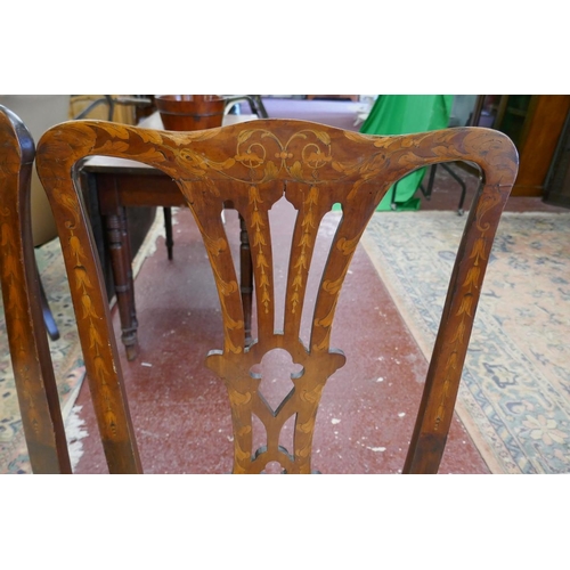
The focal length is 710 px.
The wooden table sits 2.5 m from the camera.
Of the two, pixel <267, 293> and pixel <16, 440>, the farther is pixel <16, 440>.
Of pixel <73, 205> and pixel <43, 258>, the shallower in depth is pixel <73, 205>.
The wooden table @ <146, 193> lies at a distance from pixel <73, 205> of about 1.1 m.
